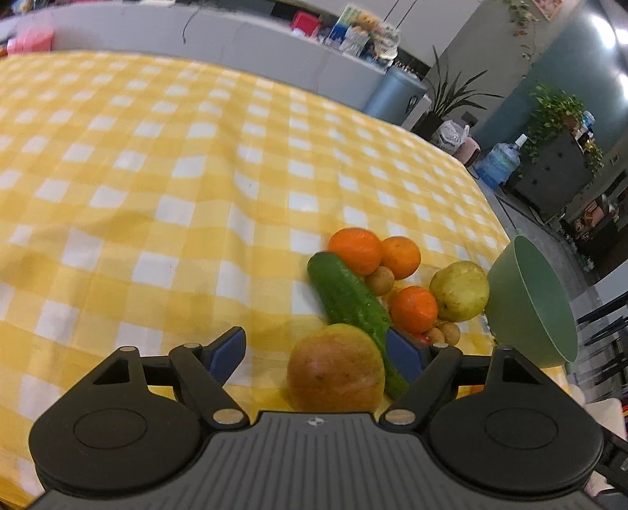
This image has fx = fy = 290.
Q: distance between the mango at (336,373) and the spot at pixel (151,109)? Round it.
roughly 0.34 m
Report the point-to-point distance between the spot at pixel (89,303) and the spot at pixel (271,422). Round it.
Estimated: 0.16 m.
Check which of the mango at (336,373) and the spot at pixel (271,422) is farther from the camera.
The mango at (336,373) is more distant.
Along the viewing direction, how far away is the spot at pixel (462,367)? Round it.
Maybe 0.09 m.
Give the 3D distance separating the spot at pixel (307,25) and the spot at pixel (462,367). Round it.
Estimated: 1.77 m.
